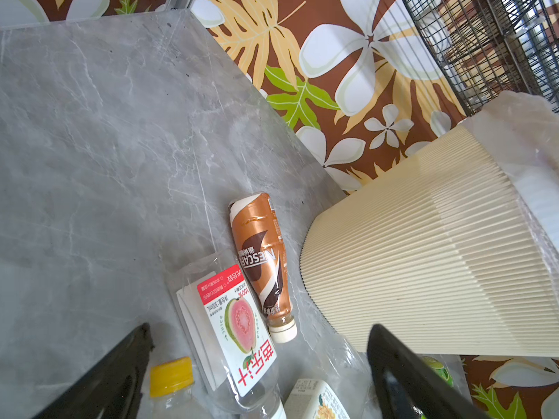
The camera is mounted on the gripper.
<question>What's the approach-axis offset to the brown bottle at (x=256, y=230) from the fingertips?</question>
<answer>6.7 inches</answer>
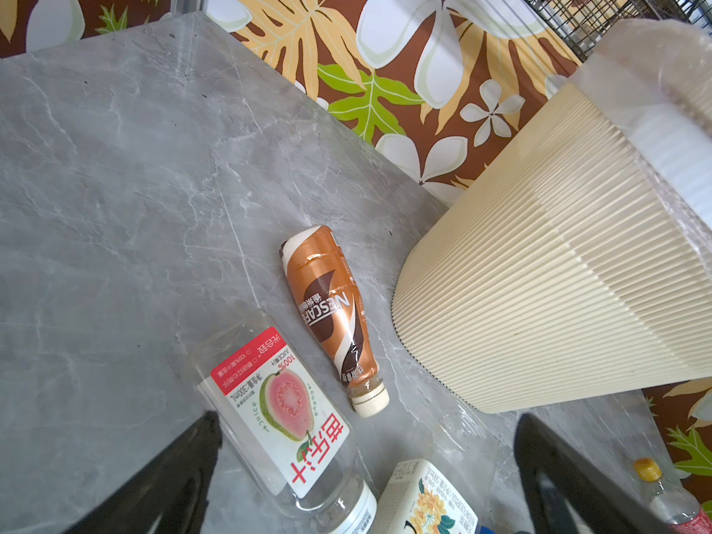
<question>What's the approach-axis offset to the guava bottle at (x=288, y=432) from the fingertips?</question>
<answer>2.5 inches</answer>
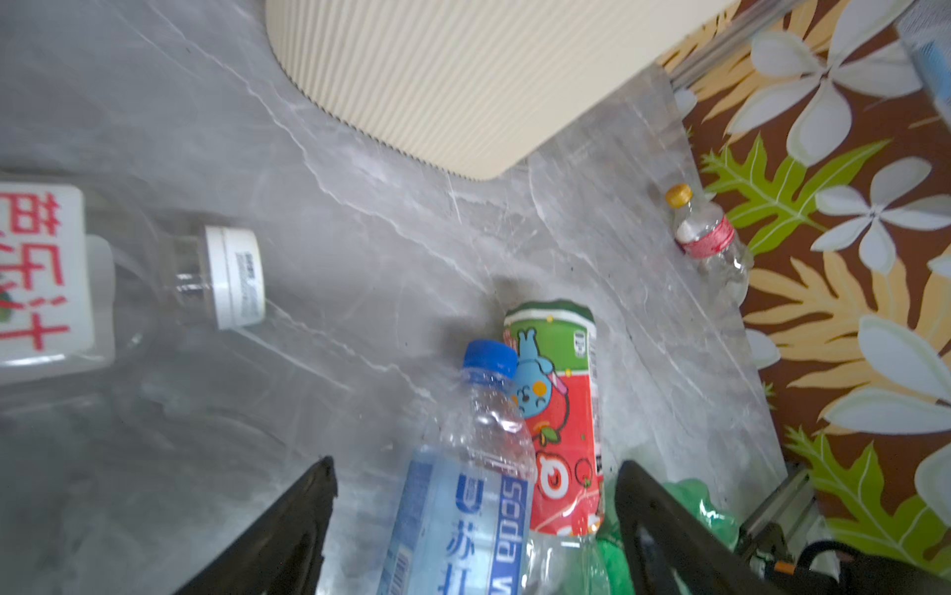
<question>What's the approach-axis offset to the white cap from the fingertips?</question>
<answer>2.3 inches</answer>
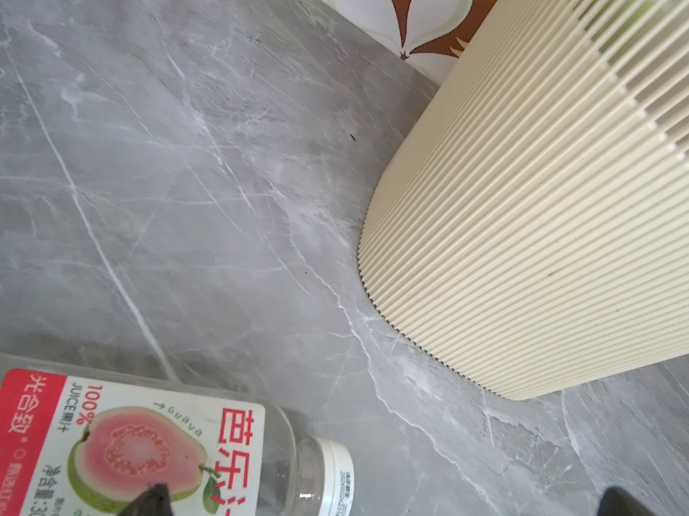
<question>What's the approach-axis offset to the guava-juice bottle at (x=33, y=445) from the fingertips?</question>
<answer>1.6 inches</answer>
